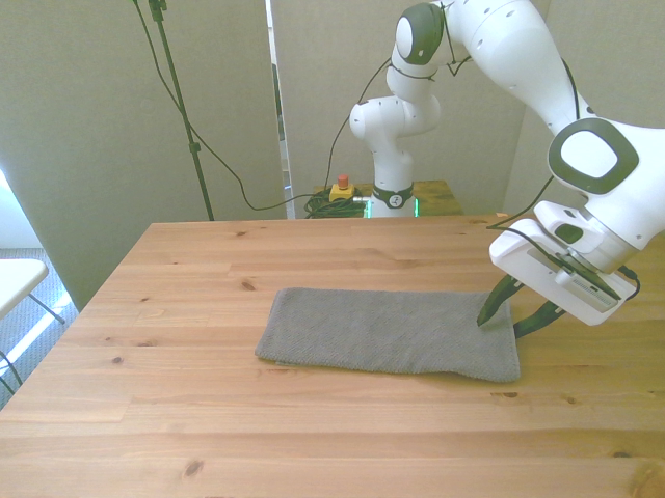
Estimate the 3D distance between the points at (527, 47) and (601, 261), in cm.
33.1
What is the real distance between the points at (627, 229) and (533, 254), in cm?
10.6
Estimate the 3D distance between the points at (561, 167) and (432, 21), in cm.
35.8
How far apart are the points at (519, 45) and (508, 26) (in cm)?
3.2
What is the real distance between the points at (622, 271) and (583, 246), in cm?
9.8
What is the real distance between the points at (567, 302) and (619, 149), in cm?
21.3
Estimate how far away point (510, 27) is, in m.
0.598
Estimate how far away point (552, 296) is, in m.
0.571
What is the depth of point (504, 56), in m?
0.613
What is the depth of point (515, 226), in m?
0.550
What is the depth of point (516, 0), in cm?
60.7
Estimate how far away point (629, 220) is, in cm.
48.7
